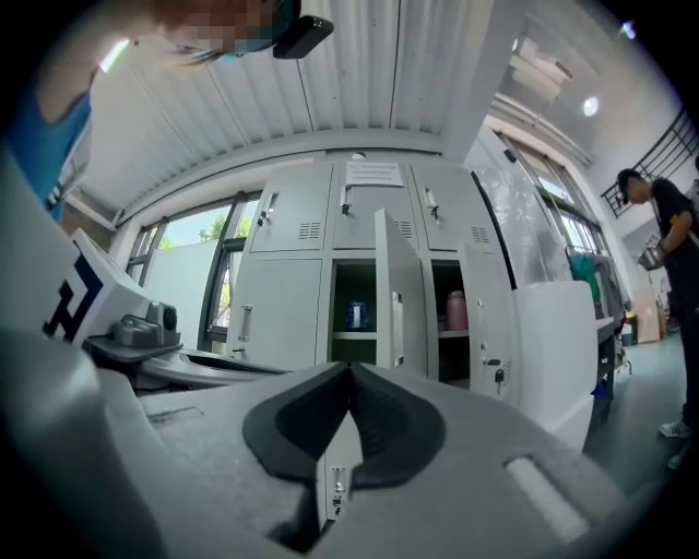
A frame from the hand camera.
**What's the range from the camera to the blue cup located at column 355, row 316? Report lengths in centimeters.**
48.5 centimeters.

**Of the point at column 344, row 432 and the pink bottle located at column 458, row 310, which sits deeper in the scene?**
The pink bottle located at column 458, row 310.

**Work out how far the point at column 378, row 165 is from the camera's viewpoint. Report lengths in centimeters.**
59.9 centimeters.

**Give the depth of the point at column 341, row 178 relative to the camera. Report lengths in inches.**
23.1 inches.

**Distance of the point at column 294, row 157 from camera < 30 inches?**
No.

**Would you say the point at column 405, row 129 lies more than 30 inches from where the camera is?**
Yes.

